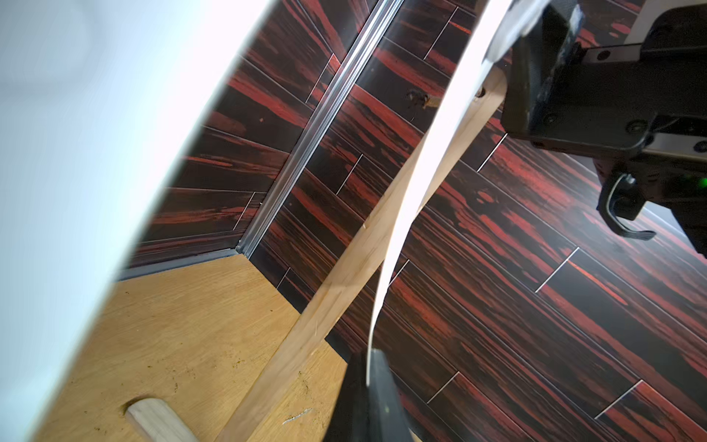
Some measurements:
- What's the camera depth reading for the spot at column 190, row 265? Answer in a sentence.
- Looking through the camera, the spot at column 190, row 265 is about 498 millimeters away.
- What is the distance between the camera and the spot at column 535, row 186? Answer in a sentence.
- The distance from the camera to the spot at column 535, row 186 is 466 millimeters.
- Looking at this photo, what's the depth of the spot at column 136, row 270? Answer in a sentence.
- The camera sees the spot at column 136, row 270 at a depth of 419 millimeters.
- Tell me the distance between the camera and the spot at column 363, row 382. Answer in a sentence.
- The camera depth at the spot at column 363, row 382 is 77 millimeters.
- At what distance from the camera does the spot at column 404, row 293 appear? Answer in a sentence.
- The distance from the camera to the spot at column 404, row 293 is 553 millimeters.
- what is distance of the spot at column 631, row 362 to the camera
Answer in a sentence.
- The spot at column 631, row 362 lies at roughly 447 millimeters from the camera.
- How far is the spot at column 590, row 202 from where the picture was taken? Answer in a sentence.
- The distance from the camera to the spot at column 590, row 202 comes out to 444 millimeters.
